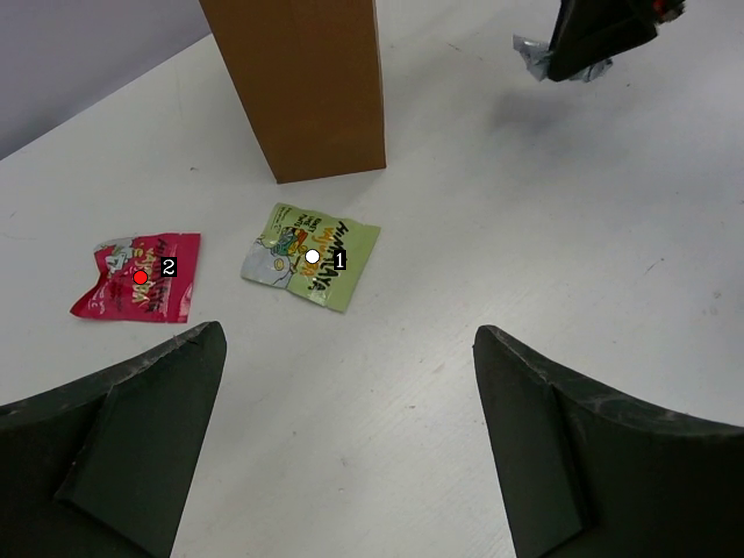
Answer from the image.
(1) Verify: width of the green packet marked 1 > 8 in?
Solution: no
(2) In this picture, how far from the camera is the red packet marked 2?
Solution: around 16.5 in
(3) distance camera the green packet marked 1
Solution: around 16.1 in
